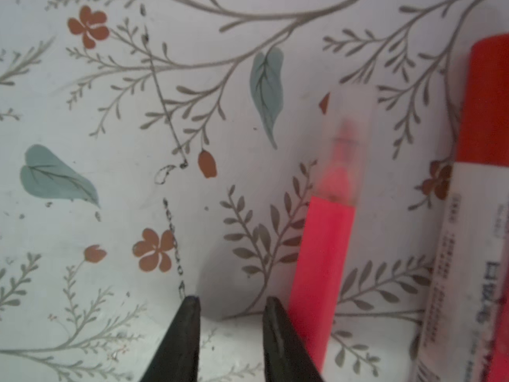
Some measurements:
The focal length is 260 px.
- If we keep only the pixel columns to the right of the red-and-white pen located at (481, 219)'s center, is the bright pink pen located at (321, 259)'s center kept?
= no
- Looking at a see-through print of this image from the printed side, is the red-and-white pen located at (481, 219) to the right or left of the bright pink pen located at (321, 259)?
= right
